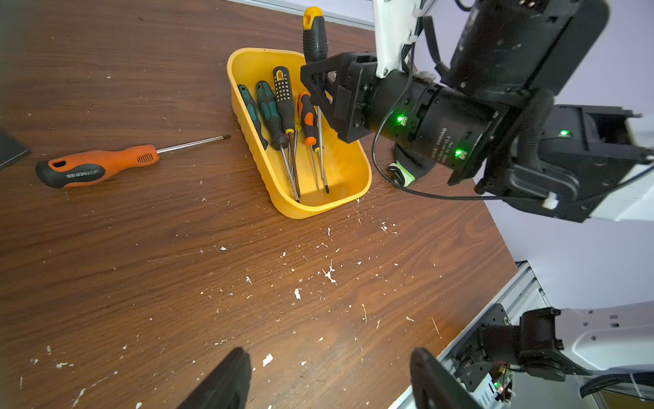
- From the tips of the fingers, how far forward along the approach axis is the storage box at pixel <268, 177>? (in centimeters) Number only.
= 23.3
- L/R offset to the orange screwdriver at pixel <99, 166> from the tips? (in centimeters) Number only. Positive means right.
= -24.0
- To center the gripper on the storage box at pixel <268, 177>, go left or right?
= left
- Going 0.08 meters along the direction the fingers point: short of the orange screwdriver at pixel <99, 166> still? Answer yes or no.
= yes
